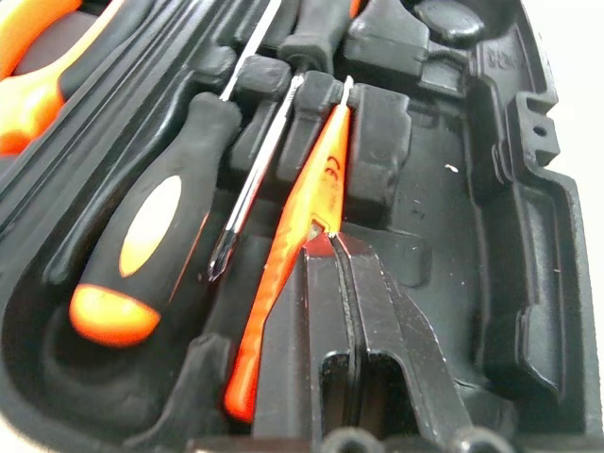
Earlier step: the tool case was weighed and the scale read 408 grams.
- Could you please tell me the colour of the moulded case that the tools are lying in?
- It is black.
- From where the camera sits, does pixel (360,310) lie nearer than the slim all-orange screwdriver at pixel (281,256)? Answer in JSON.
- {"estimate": true}
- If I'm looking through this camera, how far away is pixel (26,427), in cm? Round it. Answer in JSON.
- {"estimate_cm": 7}
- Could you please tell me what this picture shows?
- It shows a dark gripper reaching into a black moulded tool case that holds several orange and black hand tools.
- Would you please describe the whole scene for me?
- A black plastic tool case lies open on a bright white surface, with screwdrivers and other orange and black tools in its moulded slots. A dark gripper reaches in from the bottom of the view, with its tips by a slim orange tool. The right side of the case looks mostly empty, with a few small pale specks on it.
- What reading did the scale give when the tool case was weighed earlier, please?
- 408 grams.
